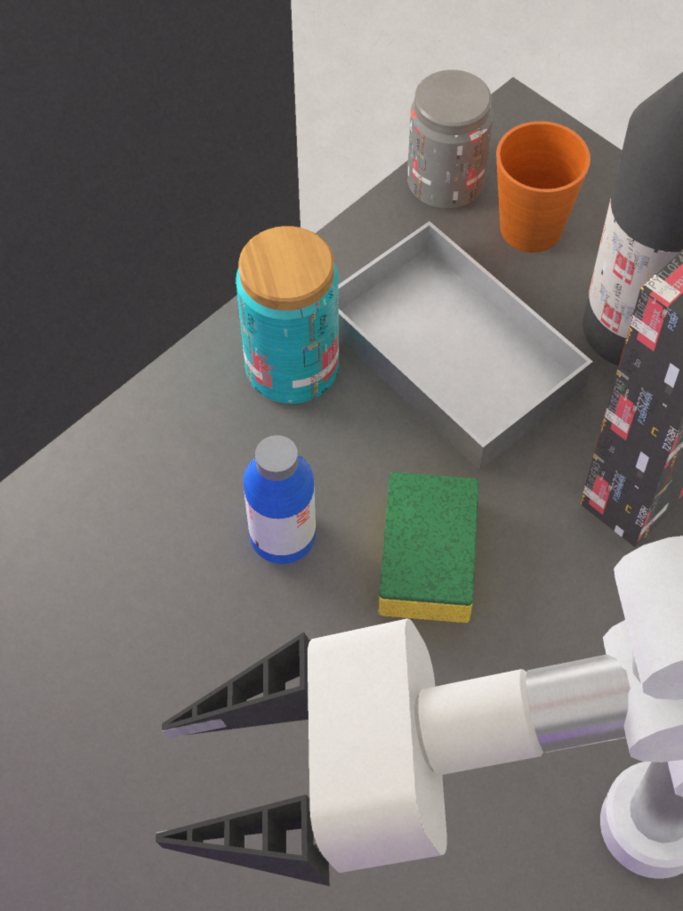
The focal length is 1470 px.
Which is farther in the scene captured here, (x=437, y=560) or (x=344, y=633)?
(x=437, y=560)

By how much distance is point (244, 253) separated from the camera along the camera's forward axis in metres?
1.108

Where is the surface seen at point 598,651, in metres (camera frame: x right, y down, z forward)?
(0.191, 0.146, 1.095)

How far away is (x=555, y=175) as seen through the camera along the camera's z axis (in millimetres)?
1277

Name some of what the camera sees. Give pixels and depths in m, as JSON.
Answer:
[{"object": "bottle", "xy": [280, 502], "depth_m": 1.056}, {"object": "cup", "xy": [542, 168], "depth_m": 1.277}]

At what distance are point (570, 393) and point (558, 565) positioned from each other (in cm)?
15.3

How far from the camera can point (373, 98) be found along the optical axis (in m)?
2.338

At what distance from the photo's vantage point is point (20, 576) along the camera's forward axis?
112.8 centimetres

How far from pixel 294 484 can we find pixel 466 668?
0.620ft

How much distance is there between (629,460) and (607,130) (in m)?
1.358

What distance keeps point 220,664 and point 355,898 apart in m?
0.198

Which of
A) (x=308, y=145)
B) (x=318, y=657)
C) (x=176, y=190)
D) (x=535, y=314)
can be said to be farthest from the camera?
(x=308, y=145)

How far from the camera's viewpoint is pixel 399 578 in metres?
1.085

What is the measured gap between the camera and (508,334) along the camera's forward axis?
1.239m

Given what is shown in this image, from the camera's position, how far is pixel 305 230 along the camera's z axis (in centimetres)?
111.9

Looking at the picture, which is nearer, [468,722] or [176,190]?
[468,722]

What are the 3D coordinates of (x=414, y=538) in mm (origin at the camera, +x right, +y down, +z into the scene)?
(55, 62, 1102)

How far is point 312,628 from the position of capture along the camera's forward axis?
1.105 m
